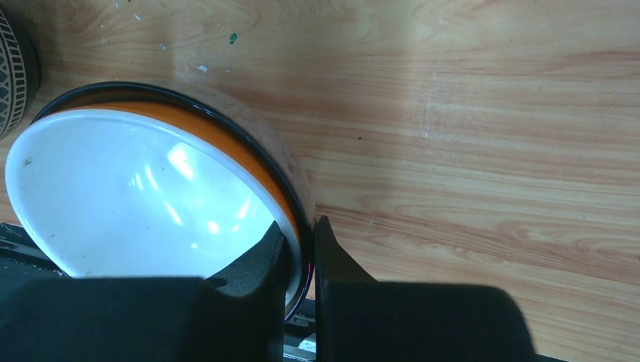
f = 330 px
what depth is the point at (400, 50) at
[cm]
15.9 cm
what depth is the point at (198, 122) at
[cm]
10.2 cm
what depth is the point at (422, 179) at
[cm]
17.5 cm
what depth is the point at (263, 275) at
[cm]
8.0 cm
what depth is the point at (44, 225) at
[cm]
13.7 cm
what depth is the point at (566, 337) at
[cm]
18.4 cm
